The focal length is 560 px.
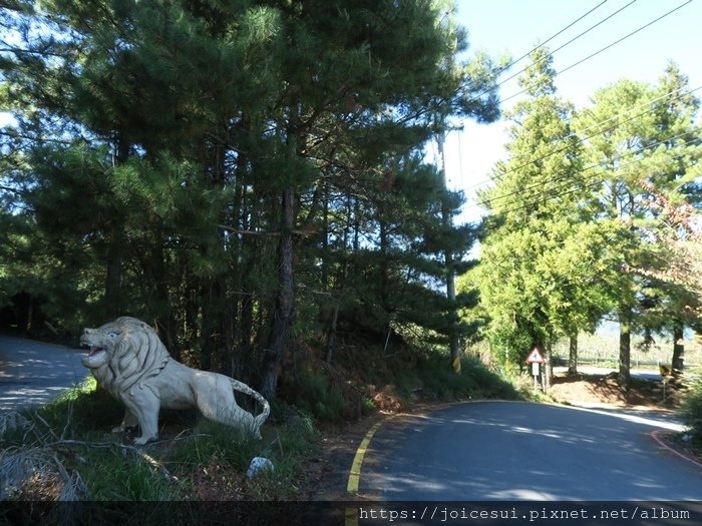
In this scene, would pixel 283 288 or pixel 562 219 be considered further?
pixel 562 219

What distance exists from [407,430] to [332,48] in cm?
749

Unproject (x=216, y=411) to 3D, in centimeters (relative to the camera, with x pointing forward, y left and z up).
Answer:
(779, 186, -205)

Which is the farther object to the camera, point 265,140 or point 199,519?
point 265,140

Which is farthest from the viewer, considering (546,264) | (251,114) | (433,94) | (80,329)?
(546,264)

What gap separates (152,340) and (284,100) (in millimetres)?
4717

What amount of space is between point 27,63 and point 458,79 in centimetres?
969

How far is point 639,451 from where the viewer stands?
10359 millimetres

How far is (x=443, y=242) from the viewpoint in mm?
17984

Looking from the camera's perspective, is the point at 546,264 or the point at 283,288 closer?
the point at 283,288

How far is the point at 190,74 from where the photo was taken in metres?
7.41

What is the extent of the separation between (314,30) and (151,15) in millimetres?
3233

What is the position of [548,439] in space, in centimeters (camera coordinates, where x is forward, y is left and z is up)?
(1077, -376, -337)

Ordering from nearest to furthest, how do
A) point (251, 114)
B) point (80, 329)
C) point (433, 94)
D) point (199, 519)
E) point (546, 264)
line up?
1. point (199, 519)
2. point (251, 114)
3. point (80, 329)
4. point (433, 94)
5. point (546, 264)

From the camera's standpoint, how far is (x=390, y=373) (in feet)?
62.3

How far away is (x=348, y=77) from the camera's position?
29.6 feet

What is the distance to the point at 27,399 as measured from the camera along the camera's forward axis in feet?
41.3

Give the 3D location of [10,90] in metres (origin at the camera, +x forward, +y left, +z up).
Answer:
(11.94, 7.20, 3.65)

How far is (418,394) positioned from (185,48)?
15106mm

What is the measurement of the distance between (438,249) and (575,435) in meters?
7.96

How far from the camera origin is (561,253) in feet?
100

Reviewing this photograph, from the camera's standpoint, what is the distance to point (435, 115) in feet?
41.7

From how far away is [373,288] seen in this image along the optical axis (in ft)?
63.5
